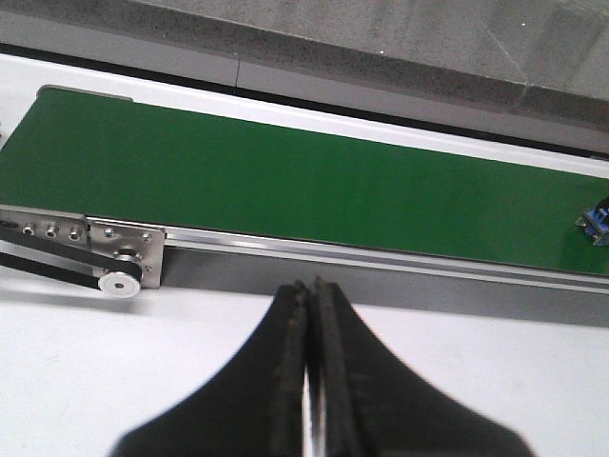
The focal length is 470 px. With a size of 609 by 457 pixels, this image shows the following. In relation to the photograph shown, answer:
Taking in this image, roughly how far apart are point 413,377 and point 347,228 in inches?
11.79

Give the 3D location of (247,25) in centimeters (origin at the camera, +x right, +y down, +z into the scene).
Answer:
(-6.7, -21.3, 54.8)

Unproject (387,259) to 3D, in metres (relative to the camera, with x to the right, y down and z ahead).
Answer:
(0.065, 0.041, 0.369)

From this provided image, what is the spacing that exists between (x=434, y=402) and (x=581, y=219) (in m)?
0.46

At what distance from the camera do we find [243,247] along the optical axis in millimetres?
348

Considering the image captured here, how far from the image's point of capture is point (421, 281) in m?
0.45

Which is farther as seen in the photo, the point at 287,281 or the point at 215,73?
the point at 215,73

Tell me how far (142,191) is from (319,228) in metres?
0.14

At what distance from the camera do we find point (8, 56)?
1.823ft

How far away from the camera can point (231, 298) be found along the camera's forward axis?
0.38 m

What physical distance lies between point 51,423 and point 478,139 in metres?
0.61

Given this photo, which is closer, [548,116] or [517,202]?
[517,202]

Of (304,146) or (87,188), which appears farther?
(304,146)

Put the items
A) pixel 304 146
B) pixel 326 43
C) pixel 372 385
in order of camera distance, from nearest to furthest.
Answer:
pixel 372 385 < pixel 304 146 < pixel 326 43

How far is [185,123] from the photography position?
1.394ft

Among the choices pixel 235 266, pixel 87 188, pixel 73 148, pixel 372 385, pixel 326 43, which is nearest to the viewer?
pixel 372 385

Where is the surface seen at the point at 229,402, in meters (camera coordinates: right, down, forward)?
(-0.010, 0.027, 0.064)

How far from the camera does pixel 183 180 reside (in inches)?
14.54

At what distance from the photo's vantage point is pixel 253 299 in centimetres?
38.8

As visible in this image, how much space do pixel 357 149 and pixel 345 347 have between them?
0.39 meters

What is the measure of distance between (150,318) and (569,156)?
0.63m

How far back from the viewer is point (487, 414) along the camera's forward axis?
35.4 cm

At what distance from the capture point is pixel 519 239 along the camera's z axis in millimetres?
409
